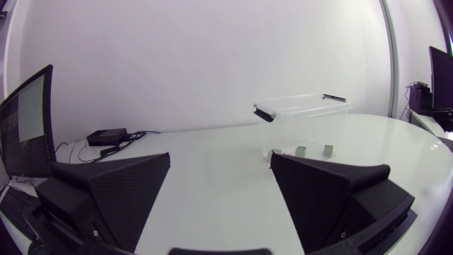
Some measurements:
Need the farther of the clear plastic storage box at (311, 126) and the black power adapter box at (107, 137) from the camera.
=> The black power adapter box is deeper.
